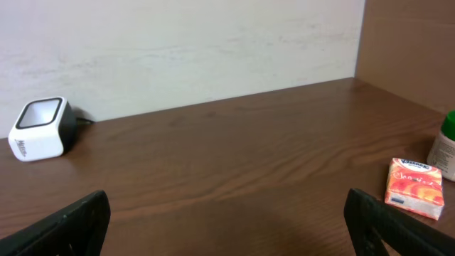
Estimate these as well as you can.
To line the gripper up with the green-lidded jar located at column 441, row 156, it needs to move 0.293 m right.
The forward offset of the green-lidded jar located at column 441, row 156 from the gripper's fingertips along the gripper's axis is 0.197 m.
